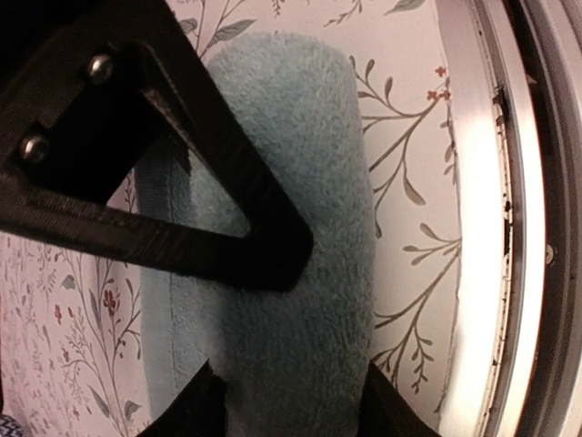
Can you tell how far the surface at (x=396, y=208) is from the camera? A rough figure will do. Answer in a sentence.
The surface at (x=396, y=208) has a depth from the camera of 10cm.
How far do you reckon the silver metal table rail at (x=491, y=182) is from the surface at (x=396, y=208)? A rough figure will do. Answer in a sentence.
The real-world distance between the silver metal table rail at (x=491, y=182) and the surface at (x=396, y=208) is approximately 4cm.
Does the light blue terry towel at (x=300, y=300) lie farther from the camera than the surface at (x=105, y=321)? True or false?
false
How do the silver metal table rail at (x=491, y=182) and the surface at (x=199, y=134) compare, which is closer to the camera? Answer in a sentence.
For the silver metal table rail at (x=491, y=182) versus the surface at (x=199, y=134), closer to the camera is the surface at (x=199, y=134).
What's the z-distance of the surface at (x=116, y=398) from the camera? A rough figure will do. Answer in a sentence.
Looking through the camera, the surface at (x=116, y=398) is about 16cm away.
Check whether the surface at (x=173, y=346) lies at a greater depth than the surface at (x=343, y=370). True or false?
true
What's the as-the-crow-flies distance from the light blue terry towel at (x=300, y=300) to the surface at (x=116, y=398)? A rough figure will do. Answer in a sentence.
The direct distance between the light blue terry towel at (x=300, y=300) and the surface at (x=116, y=398) works out to 18cm.
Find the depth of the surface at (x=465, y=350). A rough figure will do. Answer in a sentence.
The estimated depth of the surface at (x=465, y=350) from the camera is 9cm.
